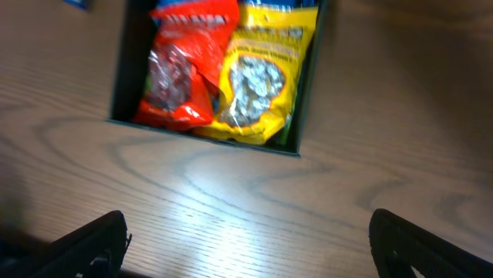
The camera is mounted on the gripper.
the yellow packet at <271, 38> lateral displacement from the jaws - Right 0.027m
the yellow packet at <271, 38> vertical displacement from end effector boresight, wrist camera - Up 0.058m
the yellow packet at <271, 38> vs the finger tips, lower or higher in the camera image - Higher
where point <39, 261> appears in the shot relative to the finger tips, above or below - Below
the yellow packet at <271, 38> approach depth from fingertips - 0.202m
